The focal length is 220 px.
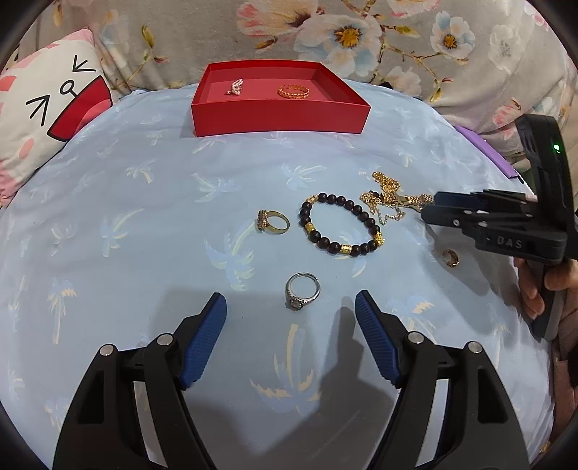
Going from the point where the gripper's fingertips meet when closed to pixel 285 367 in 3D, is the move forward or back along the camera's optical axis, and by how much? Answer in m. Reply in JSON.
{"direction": "back", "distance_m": 0.029}

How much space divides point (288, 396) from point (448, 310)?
0.128 m

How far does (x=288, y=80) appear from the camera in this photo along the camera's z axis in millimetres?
398

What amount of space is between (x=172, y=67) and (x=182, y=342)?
591mm

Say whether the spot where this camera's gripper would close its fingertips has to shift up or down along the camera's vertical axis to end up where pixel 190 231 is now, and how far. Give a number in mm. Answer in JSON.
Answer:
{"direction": "up", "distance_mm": 37}

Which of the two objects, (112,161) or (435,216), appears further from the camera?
(112,161)

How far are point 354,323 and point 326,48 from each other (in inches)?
22.72

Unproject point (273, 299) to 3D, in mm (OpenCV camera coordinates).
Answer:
(-9, 38, 127)

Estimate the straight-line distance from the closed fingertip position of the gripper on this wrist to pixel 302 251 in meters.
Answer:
0.032

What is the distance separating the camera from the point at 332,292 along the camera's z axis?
5.24 inches

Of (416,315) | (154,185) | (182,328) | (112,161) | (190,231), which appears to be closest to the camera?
(182,328)

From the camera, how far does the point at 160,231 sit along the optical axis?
14.8 cm

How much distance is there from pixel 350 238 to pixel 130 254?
0.165 metres

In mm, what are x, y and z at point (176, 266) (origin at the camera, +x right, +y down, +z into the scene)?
(-74, 21, 132)

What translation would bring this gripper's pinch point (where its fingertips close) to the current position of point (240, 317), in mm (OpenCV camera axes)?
(-27, 12, -13)

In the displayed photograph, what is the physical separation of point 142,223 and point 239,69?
1.307ft

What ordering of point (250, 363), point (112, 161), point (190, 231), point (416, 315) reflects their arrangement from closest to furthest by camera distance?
point (250, 363) → point (416, 315) → point (190, 231) → point (112, 161)

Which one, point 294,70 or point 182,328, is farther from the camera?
point 294,70

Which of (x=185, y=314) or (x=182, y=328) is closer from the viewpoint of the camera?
(x=182, y=328)

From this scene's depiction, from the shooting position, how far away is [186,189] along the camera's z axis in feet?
0.594

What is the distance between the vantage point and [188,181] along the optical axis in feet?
0.621

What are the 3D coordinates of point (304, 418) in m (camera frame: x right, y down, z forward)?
(0.008, 0.093, 0.084)

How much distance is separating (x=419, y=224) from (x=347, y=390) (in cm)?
15.7

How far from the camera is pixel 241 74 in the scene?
0.374m

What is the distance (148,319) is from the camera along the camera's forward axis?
10.6cm

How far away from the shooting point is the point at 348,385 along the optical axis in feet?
0.316

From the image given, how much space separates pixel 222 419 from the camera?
0.079m
